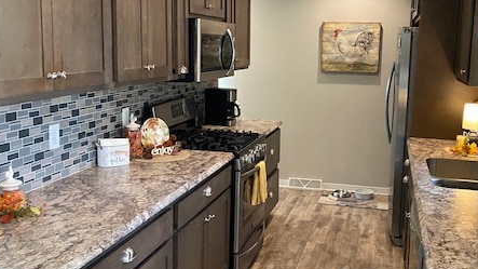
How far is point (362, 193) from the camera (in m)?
5.398
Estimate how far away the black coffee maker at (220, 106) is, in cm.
416.0
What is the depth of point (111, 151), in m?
2.732
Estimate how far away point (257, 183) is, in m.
3.527
